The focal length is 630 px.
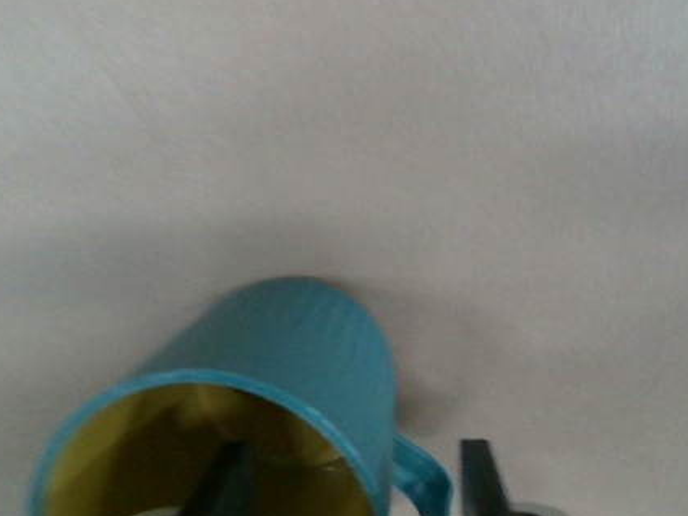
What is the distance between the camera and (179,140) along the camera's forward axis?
0.22 m

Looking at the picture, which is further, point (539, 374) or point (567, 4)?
point (539, 374)

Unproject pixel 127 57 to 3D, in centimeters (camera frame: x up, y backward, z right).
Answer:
(6.8, -21.8, -7.3)

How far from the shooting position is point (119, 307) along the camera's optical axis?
23.9cm

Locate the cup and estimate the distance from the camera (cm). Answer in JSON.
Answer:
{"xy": [288, 403], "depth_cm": 13.4}

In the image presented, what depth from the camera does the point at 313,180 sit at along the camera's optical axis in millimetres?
218

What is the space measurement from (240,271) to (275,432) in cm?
5.9

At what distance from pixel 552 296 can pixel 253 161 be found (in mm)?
115

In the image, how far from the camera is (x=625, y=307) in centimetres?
21.5

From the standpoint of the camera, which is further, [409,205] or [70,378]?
[70,378]

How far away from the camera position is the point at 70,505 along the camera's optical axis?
0.15 m

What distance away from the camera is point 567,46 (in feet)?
0.66

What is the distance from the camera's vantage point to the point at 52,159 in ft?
0.76

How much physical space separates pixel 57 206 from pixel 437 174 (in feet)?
0.45

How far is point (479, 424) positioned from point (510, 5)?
0.15 metres

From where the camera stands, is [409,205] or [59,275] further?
[59,275]

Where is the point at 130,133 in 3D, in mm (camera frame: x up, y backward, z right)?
(43, -224, -74)

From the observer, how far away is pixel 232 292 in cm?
23.1
